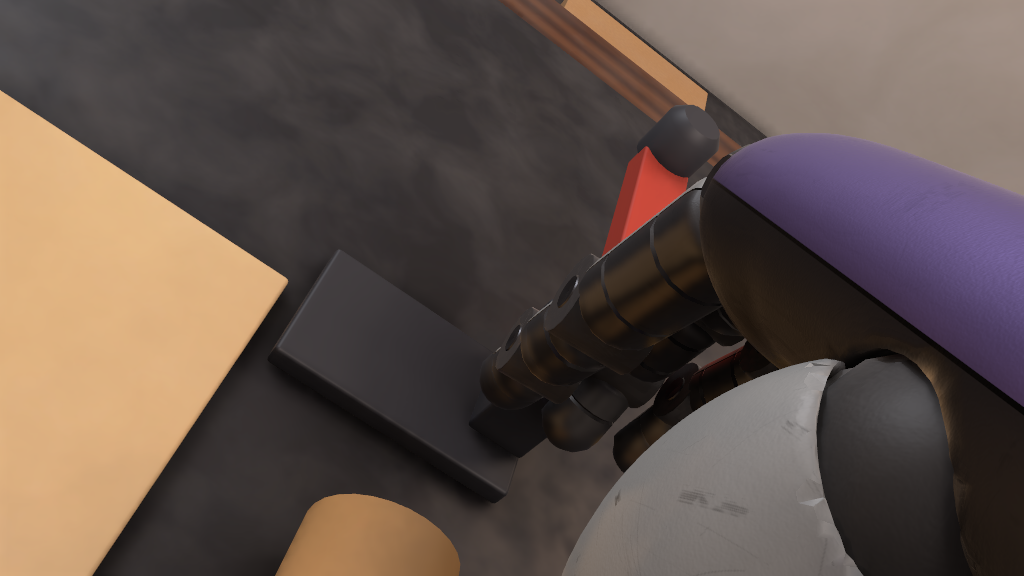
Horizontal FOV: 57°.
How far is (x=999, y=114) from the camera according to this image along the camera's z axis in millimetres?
2436

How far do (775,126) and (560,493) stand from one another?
2.34 meters

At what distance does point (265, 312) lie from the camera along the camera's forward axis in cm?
40.1

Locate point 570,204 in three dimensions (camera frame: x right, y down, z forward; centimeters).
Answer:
(3.6, -5.2, 58.7)

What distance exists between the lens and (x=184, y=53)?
0.47 metres

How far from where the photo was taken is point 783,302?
0.529 feet

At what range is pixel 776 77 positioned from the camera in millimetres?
2520

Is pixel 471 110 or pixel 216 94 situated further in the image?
pixel 471 110

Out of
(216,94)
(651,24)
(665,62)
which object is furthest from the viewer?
(651,24)

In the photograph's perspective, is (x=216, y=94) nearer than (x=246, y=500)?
No

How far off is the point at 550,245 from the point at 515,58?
0.17 meters

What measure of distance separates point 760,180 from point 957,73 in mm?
2518

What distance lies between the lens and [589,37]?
2.385 ft

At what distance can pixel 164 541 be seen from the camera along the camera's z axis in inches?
13.06

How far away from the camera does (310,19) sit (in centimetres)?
54.4

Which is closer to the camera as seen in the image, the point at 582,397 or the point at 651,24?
the point at 582,397

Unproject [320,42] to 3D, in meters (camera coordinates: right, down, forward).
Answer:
(-0.109, -0.140, 0.538)

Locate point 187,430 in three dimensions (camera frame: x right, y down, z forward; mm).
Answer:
(-121, 53, 352)

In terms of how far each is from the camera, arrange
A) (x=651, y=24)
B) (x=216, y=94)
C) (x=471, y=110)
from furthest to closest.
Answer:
(x=651, y=24), (x=471, y=110), (x=216, y=94)

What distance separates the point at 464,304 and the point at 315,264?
3.22 inches

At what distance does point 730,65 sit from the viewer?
2.53 meters

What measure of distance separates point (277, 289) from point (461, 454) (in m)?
0.11

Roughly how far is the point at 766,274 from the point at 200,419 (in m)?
0.26
